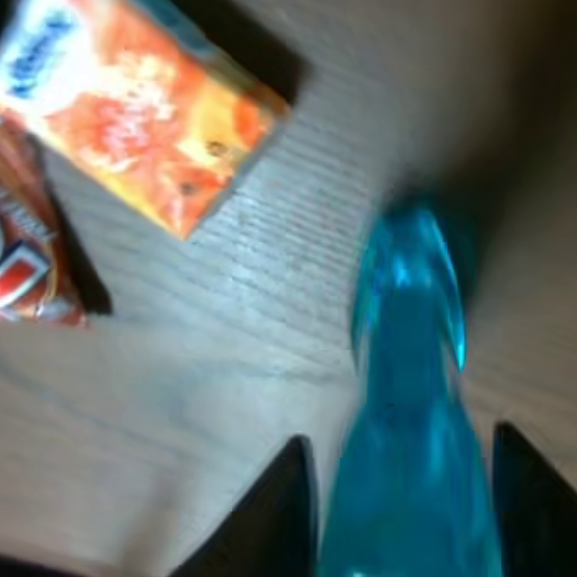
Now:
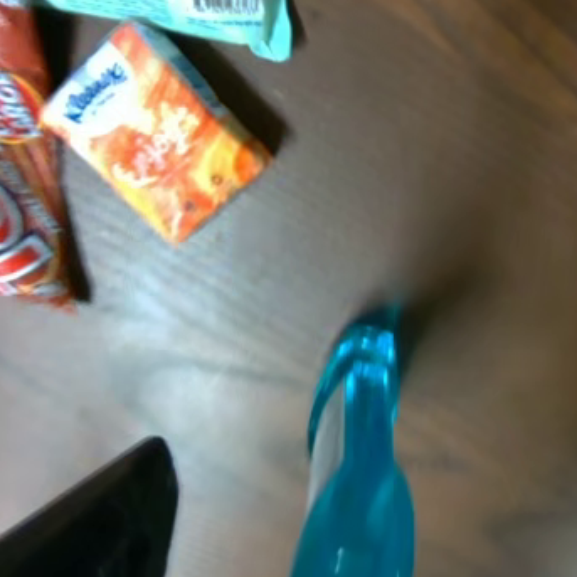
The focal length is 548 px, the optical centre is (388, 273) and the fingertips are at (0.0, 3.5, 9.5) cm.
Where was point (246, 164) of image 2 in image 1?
[250, 120]
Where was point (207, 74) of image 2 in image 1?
[185, 3]
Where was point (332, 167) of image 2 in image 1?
[369, 107]
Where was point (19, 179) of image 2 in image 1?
out of view
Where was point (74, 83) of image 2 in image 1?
[12, 44]
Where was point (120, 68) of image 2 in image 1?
[66, 13]
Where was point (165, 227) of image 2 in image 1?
[165, 219]
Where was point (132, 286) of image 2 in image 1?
[153, 291]
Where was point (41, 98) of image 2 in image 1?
out of view
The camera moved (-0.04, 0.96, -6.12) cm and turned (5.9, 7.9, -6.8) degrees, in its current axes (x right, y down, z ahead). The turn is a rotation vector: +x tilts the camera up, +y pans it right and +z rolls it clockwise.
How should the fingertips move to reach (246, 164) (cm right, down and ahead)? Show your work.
Same point in image 1: (250, 120)
Lens distortion: small
Without the rotation = (250, 120) rotated by (-5.9, -7.9, 6.8) degrees = (187, 154)
Disparity in x = 187 - 246 = -59 px
Pixels from centre = 187 - 388 = -201 px
Depth = (focal length * move right - pixels from centre * move ahead) / disparity = (548 * (-0.04) - (-201) * (-6.12)) / (-59) = (-21.92 - 1230.12) / (-59) = -1252.04 / (-59) = 21.2 cm
Right of the camera = (x - centre x) * depth / focal length = (246 - 388) * 21.2 / 548 = -5.5 cm
Down from the camera = (y - centre y) * depth / focal length = (164 - 273) * 21.2 / 548 = -4.2 cm
Offset = (right, down, depth) - fingertips = (-5.5, -4.2, 21.2) - (0.0, 3.5, 9.5) = (-5.5, -7.7, 11.7) cm
Between the fingers? no
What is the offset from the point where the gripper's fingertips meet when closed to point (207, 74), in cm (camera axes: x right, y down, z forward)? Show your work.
Same point in image 1: (185, 3)
Lens distortion: small
Without the rotation = (185, 3) rotated by (-5.9, -7.9, 6.8) degrees = (138, 30)
Disparity in x = 138 - 207 = -69 px
Pixels from centre = 138 - 388 = -250 px
Depth = (focal length * move right - pixels from centre * move ahead) / disparity = (548 * (-0.04) - (-250) * (-6.12)) / (-69) = (-21.92 - 1530) / (-69) = -1551.92 / (-69) = 22.5 cm
Right of the camera = (x - centre x) * depth / focal length = (207 - 388) * 22.5 / 548 = -7.4 cm
Down from the camera = (y - centre y) * depth / focal length = (74 - 273) * 22.5 / 548 = -8.2 cm
Offset = (right, down, depth) - fingertips = (-7.4, -8.2, 22.5) - (0.0, 3.5, 9.5) = (-7.4, -11.7, 13.0) cm
Between the fingers? no
